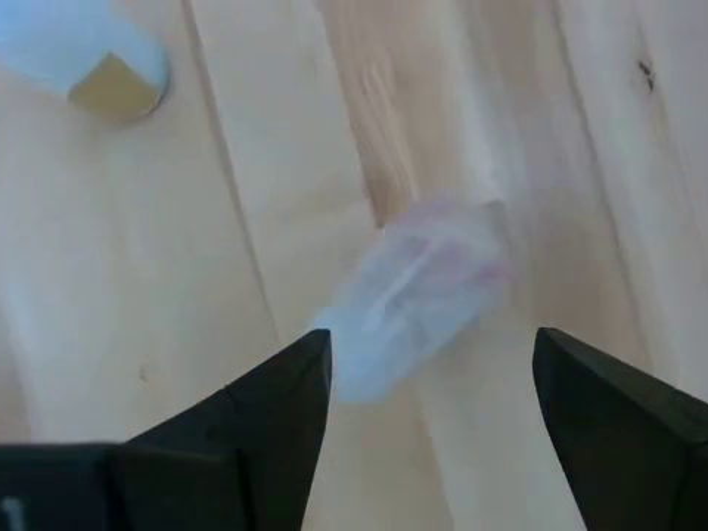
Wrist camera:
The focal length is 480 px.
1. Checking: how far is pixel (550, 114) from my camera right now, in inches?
6 inches.
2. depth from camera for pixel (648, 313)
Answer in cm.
16 centimetres.
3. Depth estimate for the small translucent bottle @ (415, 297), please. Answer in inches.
6 inches.
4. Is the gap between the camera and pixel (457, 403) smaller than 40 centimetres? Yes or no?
Yes.
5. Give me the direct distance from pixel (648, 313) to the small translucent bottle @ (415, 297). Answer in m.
0.08 metres.
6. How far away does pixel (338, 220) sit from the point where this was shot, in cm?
17 centimetres.
